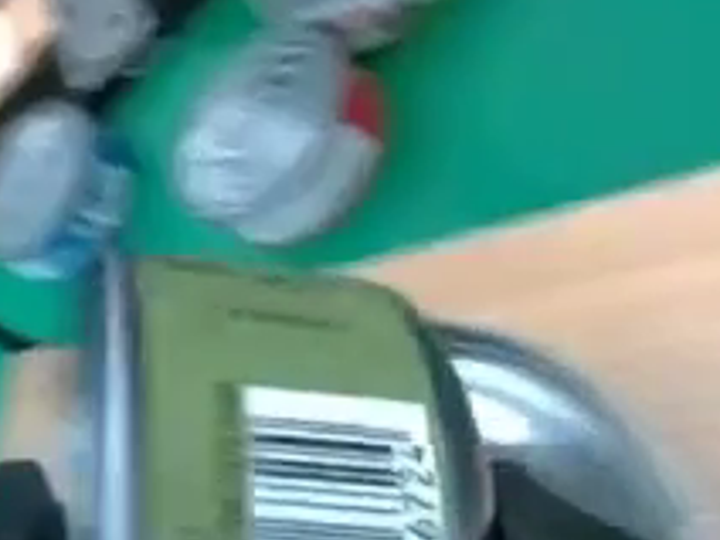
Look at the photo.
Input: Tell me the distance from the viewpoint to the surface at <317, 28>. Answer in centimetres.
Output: About 44.8 cm
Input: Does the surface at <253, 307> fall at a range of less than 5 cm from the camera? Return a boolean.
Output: False
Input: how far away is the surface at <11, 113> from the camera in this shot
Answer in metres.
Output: About 0.627 m
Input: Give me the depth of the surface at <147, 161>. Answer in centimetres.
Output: About 54.3 cm
